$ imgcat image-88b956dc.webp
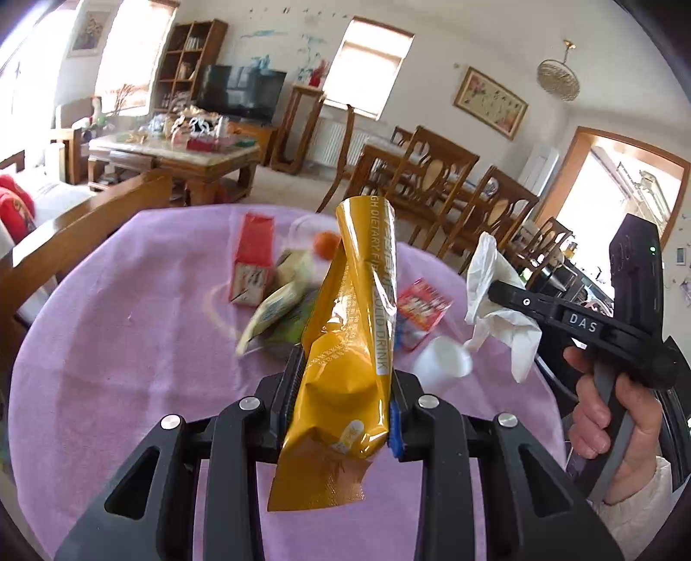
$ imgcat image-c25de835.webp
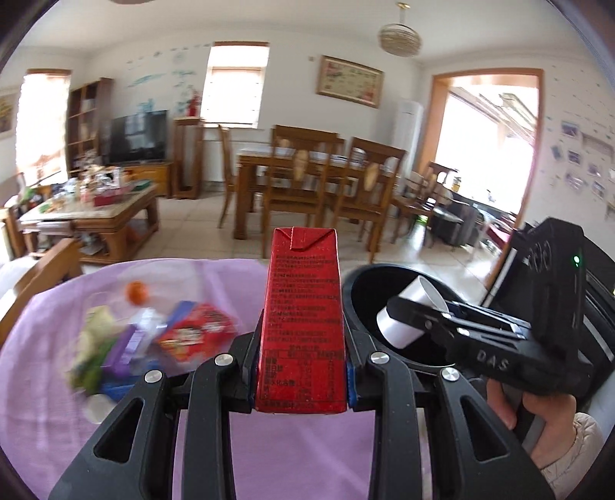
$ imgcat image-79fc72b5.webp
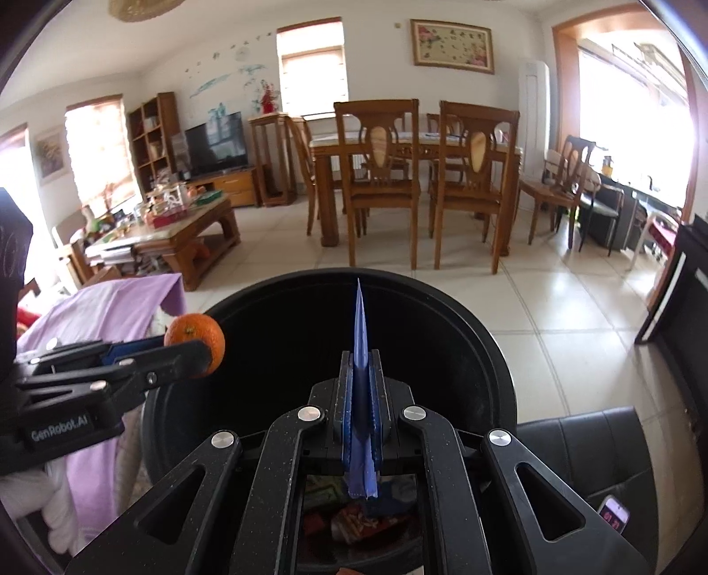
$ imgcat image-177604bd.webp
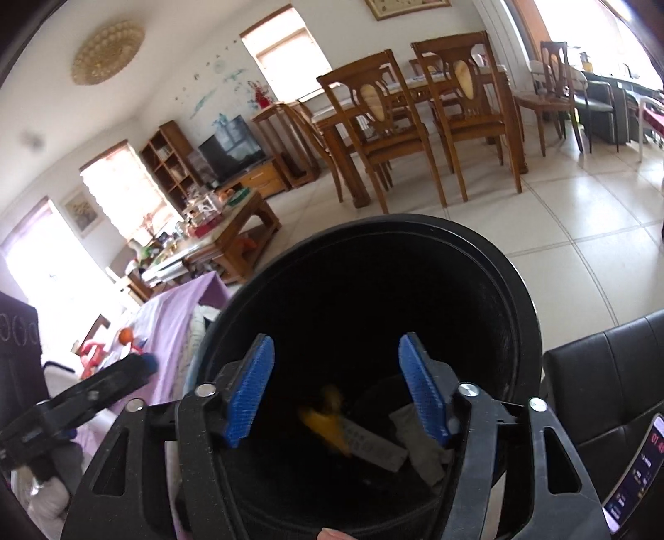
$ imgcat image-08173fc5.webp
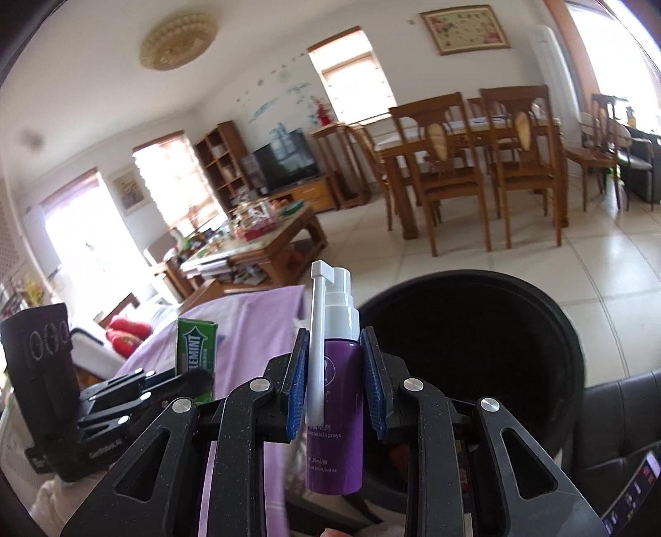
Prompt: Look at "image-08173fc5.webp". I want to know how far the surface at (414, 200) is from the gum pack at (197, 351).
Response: 246.3 cm.

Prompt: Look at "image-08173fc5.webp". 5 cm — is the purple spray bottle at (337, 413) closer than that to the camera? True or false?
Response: False.

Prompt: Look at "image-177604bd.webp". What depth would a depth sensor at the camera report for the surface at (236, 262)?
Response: 176.3 cm.

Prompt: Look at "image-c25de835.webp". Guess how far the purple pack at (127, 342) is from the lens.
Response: 19.4 cm.

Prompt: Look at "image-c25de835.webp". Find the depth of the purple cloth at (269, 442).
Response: 16.4 cm.

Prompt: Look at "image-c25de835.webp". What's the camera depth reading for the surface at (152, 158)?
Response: 252.7 cm.

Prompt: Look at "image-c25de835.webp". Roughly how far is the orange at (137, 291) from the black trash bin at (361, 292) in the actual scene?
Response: 37.5 cm.

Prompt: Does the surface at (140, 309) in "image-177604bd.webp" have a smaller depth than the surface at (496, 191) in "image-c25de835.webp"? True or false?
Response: True.

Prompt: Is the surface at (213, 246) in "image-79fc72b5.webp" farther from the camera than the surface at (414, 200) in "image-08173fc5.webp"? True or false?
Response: False.

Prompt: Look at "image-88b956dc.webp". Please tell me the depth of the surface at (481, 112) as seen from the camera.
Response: 248.5 cm.

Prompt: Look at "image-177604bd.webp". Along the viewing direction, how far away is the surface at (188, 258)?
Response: 172.5 cm.

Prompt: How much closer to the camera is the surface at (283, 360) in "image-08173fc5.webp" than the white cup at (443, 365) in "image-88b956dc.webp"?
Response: 8.1 cm.

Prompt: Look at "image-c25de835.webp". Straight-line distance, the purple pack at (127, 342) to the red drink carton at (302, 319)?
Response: 22.9 cm.

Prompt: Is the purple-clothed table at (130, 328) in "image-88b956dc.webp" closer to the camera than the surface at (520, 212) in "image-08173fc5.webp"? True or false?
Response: True.

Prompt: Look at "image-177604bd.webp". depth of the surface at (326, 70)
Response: 237.8 cm.

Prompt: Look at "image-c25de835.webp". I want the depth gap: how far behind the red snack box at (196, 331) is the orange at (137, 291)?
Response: 3.9 cm.

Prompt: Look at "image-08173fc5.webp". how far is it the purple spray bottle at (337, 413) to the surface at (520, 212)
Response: 220.3 cm.

